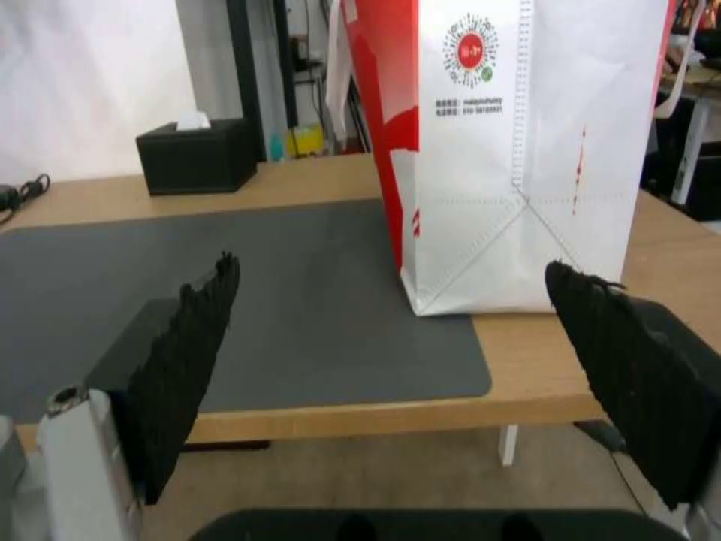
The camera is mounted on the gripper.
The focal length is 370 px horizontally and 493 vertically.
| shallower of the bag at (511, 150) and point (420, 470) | bag at (511, 150) |
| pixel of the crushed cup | can't see any crushed cup |
